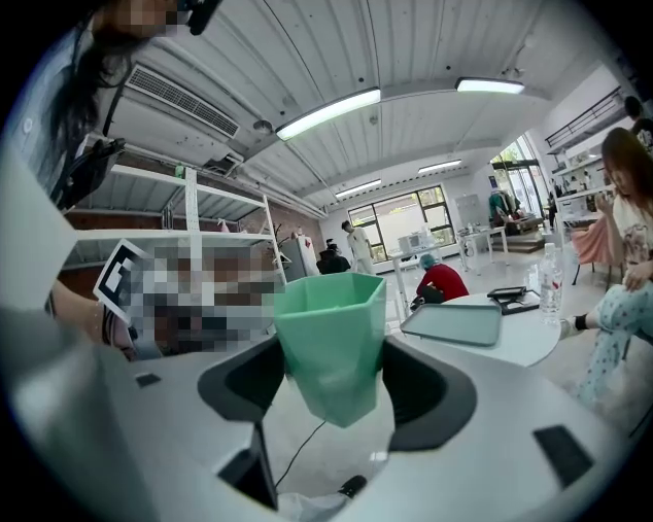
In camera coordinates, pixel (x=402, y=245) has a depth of 2229 mm.
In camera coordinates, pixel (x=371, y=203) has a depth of 4966 mm.
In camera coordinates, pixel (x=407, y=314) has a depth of 1906 mm.
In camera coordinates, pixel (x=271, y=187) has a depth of 2614 mm.
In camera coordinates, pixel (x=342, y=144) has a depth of 2343 mm.
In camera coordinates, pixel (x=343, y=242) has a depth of 5184 mm.
